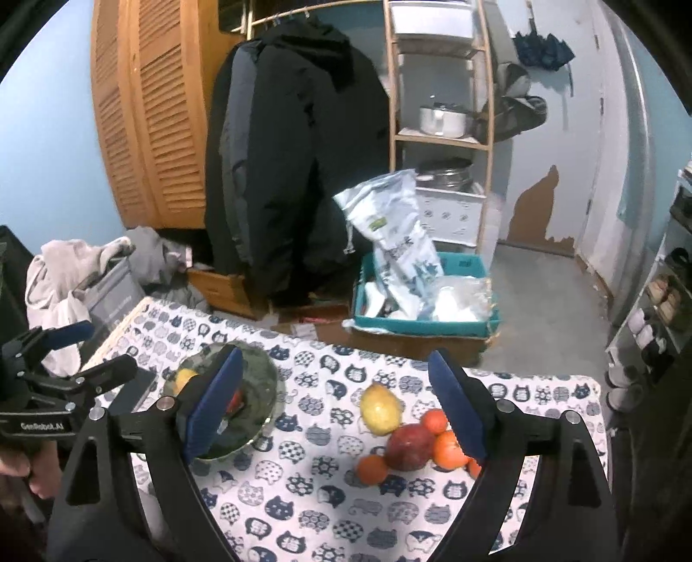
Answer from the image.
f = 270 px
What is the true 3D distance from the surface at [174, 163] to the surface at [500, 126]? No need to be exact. Approximately 107 cm.
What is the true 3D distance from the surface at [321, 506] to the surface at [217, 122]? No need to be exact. Approximately 87 cm.
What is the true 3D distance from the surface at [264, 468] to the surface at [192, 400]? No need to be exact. Approximately 33 cm.
